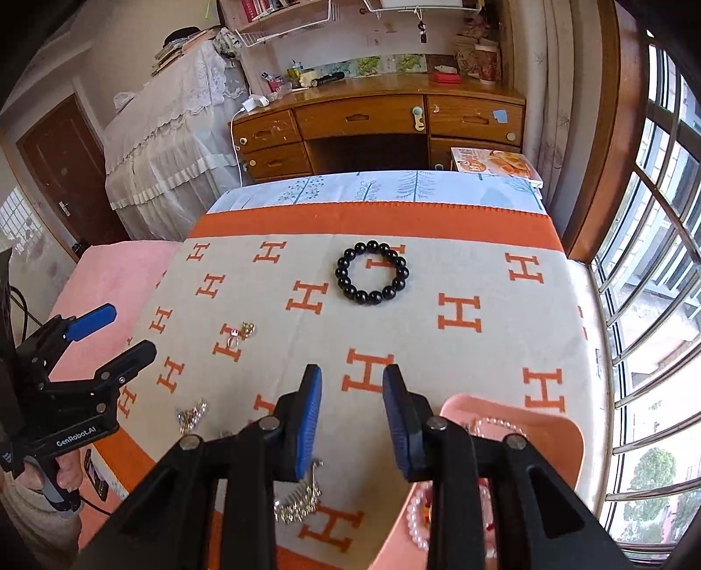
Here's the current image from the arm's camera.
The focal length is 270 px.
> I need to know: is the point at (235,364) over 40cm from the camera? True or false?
false
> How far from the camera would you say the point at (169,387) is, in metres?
0.279m
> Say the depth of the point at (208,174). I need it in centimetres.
105.4cm
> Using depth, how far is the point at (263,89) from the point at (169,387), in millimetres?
1412mm
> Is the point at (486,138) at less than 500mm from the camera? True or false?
false
